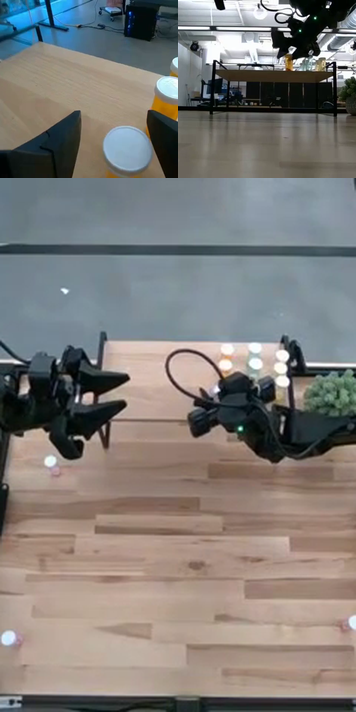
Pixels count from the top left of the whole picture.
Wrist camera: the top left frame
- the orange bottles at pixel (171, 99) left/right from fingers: Right by 41 millimetres.
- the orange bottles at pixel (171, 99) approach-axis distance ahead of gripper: 13 millimetres.
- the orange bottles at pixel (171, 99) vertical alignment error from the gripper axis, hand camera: Up by 7 millimetres.
